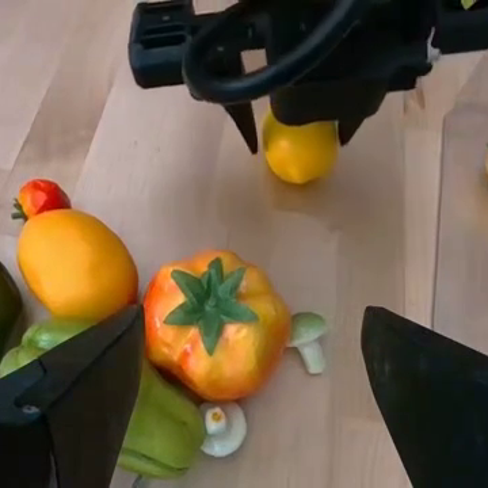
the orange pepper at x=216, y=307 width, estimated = 7.8 centimetres
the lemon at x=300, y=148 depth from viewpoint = 28.7 centimetres
